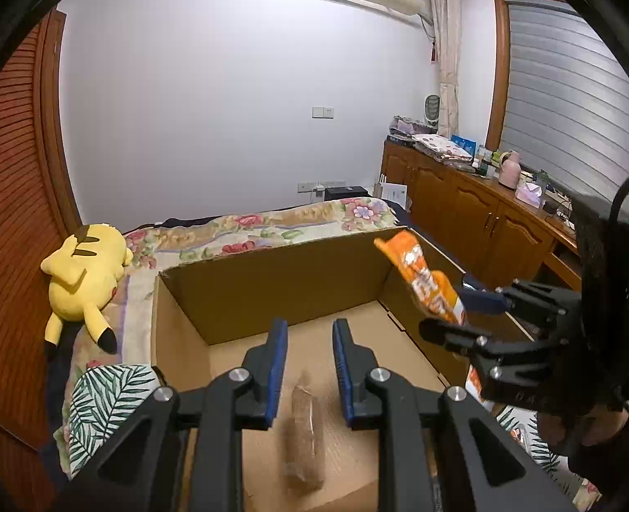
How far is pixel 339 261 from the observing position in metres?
0.301

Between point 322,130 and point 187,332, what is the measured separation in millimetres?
1866

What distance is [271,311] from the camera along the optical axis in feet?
0.979

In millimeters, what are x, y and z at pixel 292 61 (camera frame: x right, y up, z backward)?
(-145, 1351, -1368)

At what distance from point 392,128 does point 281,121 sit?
942mm

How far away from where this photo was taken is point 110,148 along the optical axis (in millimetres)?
1191

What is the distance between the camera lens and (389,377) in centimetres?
7.8

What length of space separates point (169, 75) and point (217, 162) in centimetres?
74.8

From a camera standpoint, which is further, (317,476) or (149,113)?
(149,113)

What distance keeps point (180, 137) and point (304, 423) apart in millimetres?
1771

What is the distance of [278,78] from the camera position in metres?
1.419

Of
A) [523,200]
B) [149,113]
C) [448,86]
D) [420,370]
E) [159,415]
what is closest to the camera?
[159,415]

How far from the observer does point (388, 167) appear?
203.5 centimetres

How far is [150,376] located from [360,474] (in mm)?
262

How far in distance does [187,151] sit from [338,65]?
4.131 feet

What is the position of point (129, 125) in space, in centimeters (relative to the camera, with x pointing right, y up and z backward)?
(-122.9, 88.0, -117.4)

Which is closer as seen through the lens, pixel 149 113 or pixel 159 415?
pixel 159 415

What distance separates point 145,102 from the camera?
114.3cm

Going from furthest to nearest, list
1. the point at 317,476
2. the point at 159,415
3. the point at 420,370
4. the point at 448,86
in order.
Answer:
the point at 448,86, the point at 420,370, the point at 317,476, the point at 159,415

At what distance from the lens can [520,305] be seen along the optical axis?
0.149 m

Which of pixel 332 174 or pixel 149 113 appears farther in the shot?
pixel 332 174

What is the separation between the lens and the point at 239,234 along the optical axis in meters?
1.026

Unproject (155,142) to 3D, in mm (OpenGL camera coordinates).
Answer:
(-1072, 774, -1337)
